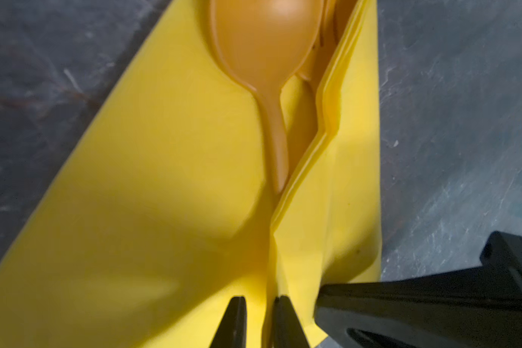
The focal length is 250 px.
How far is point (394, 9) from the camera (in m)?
0.125
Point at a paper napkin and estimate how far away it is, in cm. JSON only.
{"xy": [126, 223], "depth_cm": 8.1}
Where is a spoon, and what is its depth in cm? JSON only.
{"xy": [266, 15], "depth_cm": 7.9}
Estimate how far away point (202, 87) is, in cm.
8.2
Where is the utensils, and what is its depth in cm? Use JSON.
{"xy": [331, 19], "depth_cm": 9.3}
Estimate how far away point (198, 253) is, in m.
0.095
